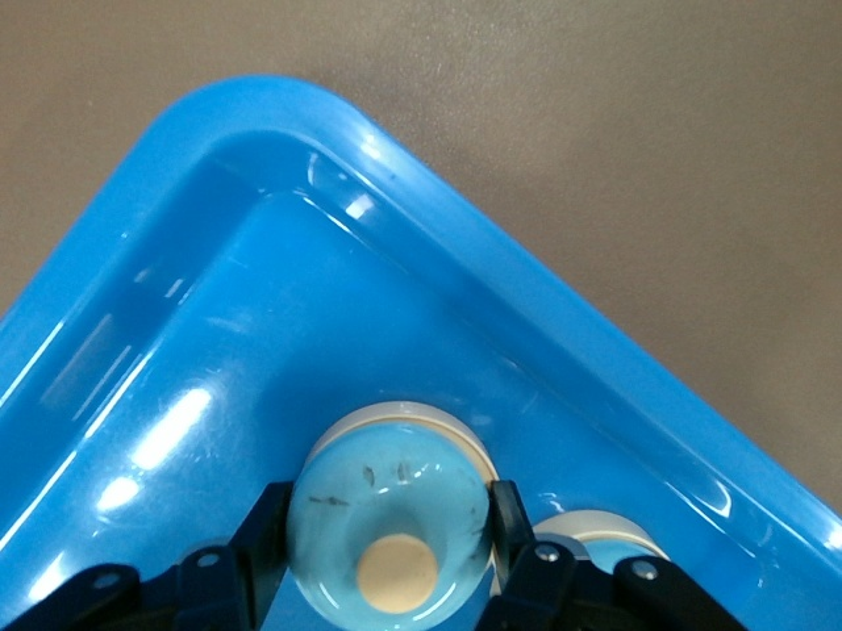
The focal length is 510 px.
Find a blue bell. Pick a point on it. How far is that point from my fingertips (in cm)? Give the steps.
Where the fingertips would meet: at (390, 502), depth ≈ 16.4 cm
Blue bell: at (394, 523), depth ≈ 12.6 cm
Forward = object depth − fingertip depth = 12.6 − 16.4 = -3.8 cm
Right of the fingertips ≈ 0.3 cm
Down from the fingertips ≈ -0.8 cm
Straight-line distance = √(forward² + right² + down²) = √((-3.8)² + 0.3² + (-0.8)²) = 3.9 cm
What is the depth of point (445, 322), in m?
0.16
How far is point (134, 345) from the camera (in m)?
0.15
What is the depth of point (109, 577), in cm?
10.3
